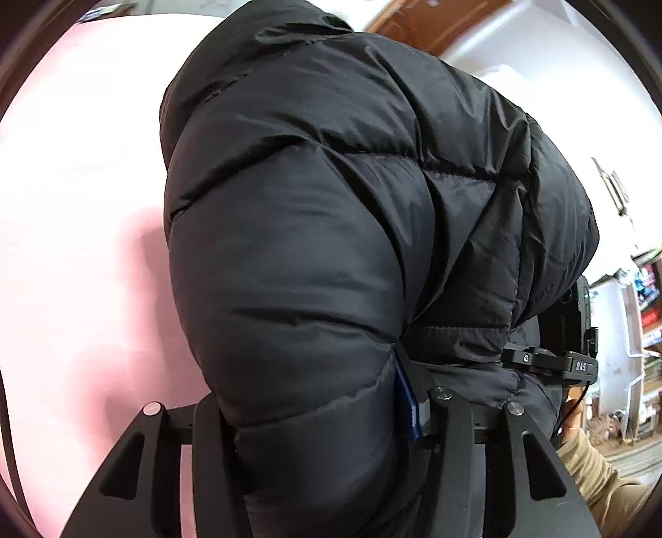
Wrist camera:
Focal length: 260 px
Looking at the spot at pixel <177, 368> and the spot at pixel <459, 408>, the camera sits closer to the spot at pixel <459, 408>.
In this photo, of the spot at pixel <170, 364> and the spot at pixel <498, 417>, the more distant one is the spot at pixel <170, 364>.
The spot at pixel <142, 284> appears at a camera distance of 19.7 cm.
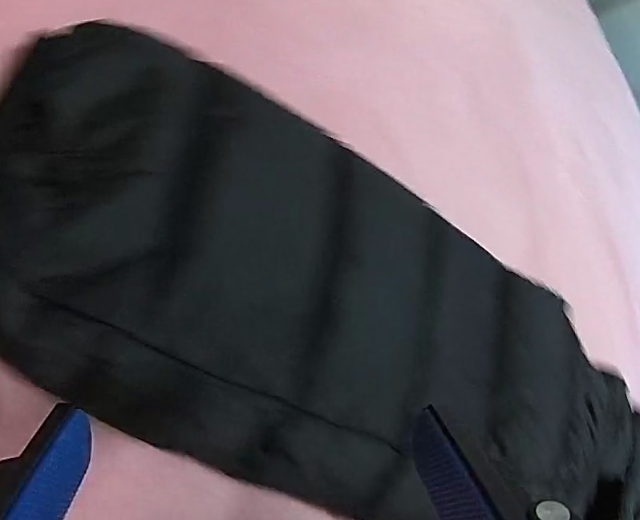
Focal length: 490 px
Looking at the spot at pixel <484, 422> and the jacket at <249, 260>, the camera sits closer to the jacket at <249, 260>.
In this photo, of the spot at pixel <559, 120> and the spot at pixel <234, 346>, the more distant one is the spot at pixel <559, 120>.
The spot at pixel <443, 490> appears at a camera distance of 10.1 cm.
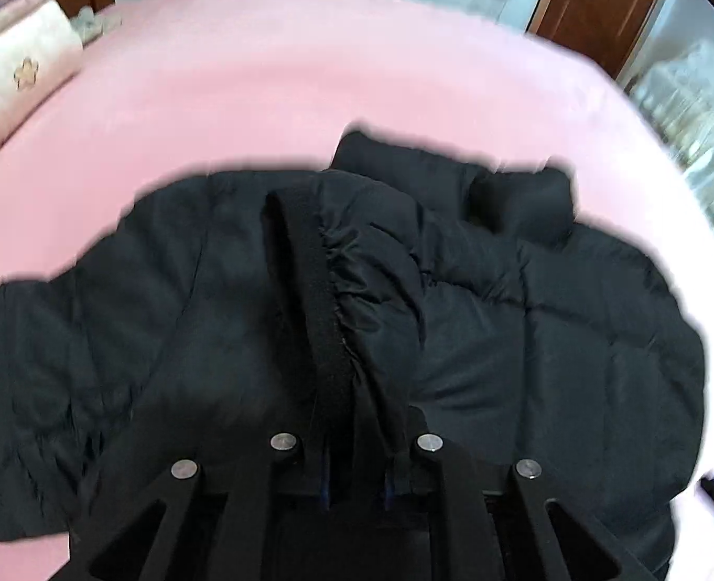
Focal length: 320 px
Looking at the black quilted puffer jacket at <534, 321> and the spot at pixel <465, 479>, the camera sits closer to the spot at pixel <465, 479>.
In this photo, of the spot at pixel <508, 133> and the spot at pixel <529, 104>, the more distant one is the spot at pixel <529, 104>.
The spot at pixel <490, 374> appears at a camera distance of 15.8 cm.
